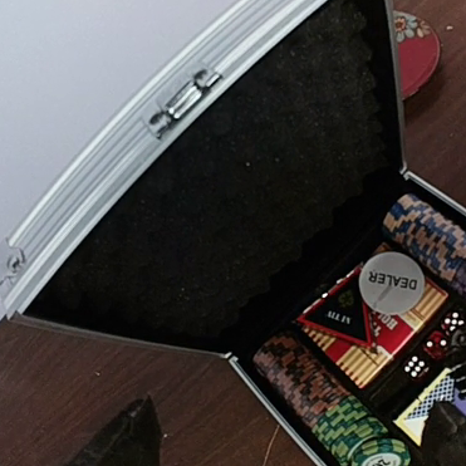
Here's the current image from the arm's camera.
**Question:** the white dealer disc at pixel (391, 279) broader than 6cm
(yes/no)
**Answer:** no

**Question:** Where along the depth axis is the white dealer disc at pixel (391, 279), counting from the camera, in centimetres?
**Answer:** It's roughly 29.0cm from the lens.

